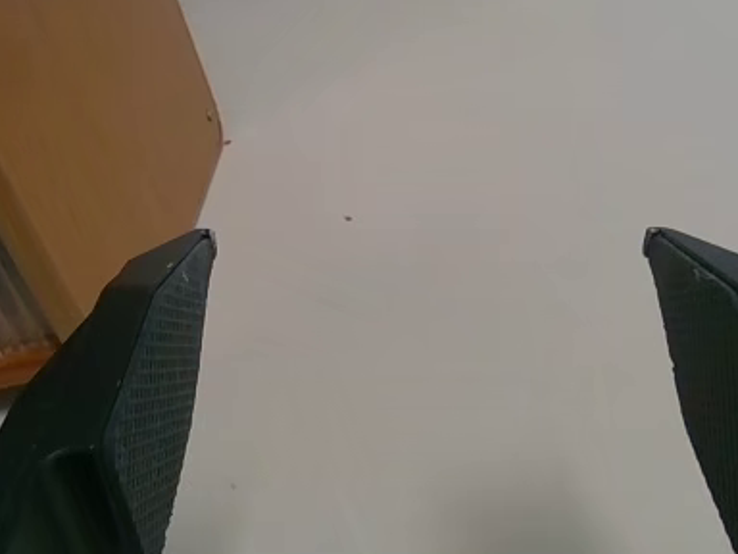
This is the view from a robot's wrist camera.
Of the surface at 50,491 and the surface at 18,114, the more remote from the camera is the surface at 18,114.
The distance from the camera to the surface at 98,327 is 8 centimetres.
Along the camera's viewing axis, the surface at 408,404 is 19 centimetres out.
